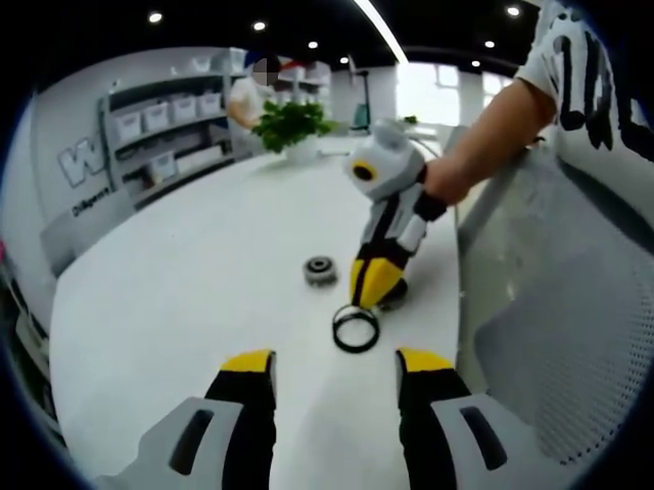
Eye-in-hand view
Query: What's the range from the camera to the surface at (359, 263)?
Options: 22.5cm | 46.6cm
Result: 22.5cm
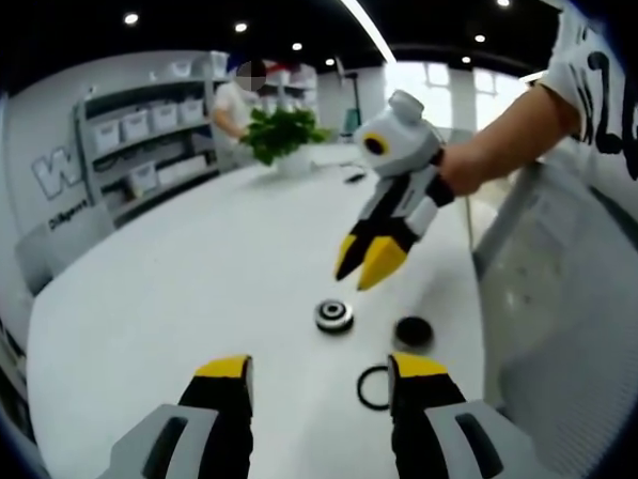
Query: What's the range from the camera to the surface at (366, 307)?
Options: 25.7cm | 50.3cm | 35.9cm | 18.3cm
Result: 25.7cm
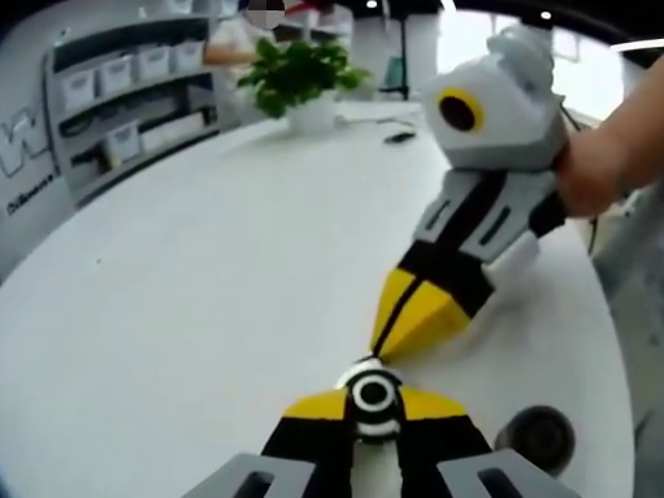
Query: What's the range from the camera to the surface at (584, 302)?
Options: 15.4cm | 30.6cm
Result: 15.4cm
